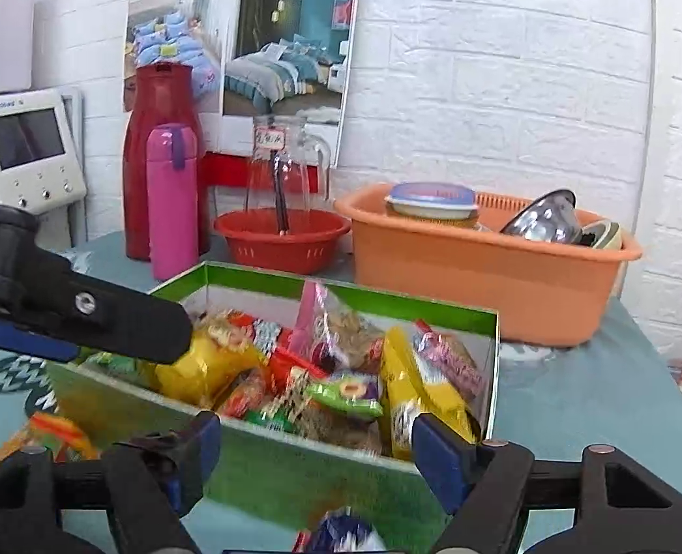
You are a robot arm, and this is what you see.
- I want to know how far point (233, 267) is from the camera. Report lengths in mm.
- around 426 millimetres
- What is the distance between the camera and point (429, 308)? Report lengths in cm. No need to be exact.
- around 38 centimetres
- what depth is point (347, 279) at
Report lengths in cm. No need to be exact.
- around 60 centimetres
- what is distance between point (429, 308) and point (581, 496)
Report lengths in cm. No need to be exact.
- around 31 centimetres
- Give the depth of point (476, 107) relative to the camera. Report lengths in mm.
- around 607 millimetres
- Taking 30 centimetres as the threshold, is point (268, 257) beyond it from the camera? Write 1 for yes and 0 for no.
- 1
